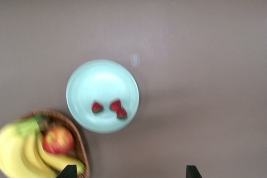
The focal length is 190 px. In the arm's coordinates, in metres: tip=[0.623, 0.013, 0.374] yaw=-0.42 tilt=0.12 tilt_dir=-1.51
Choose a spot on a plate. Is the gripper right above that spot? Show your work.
Plate: at (97, 80)
Where the gripper would land: (133, 97)
Error right in the picture ≈ -0.099 m
Error up in the picture ≈ 0.049 m
Picture right, in the arm's axes = (cos(yaw), sin(yaw)) = (cos(-0.42), sin(-0.42)) = (0.913, -0.408)
Picture up, in the arm's axes = (-sin(yaw), cos(yaw)) = (0.408, 0.913)
Move = error right · picture right + error up · picture up = -0.099 · (0.913, -0.408) + 0.049 · (0.408, 0.913) = (-0.070, 0.085) m
Goal = tip + move = (0.623, 0.013) + (-0.070, 0.085) = (0.553, 0.098) m
Length of the move = √((-0.070)² + 0.085²) = 0.110 m
Lined up (within 0.02 m)? 0.110 ≥ 0.02, so no
